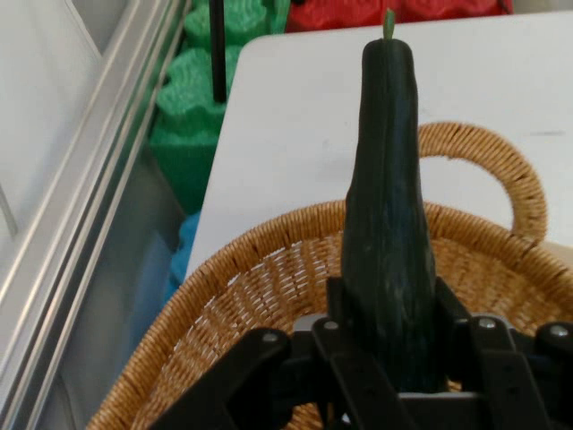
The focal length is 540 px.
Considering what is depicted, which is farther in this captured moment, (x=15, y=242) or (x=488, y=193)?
(x=15, y=242)

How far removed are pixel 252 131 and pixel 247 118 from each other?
20 mm

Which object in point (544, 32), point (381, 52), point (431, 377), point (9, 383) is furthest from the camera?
point (544, 32)

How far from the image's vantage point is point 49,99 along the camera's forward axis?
596 mm

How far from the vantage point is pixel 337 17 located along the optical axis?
702 millimetres

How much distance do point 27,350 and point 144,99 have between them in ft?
1.093

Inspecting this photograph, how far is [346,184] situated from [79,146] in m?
0.306

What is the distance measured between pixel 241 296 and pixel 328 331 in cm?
21.7

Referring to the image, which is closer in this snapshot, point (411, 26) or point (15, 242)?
point (15, 242)

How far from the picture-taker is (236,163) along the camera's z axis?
1.674ft

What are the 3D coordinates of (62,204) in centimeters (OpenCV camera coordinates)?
(-22.4, -1.0, 54.4)

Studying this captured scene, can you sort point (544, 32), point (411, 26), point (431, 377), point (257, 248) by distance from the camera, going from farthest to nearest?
point (411, 26) > point (544, 32) > point (257, 248) > point (431, 377)

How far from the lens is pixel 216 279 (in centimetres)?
33.1

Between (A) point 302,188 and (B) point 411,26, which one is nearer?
(A) point 302,188

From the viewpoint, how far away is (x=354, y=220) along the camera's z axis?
0.567ft

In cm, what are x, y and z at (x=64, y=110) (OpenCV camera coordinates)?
(-25.3, -11.9, 62.0)

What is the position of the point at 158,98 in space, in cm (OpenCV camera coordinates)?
(-15.9, -14.5, 67.7)

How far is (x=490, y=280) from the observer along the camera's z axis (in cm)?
33.3

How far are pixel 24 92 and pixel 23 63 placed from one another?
30mm

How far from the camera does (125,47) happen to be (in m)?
0.691

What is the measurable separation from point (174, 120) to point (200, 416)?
601mm

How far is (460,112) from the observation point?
0.503 meters

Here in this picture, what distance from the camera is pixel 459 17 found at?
65.2cm
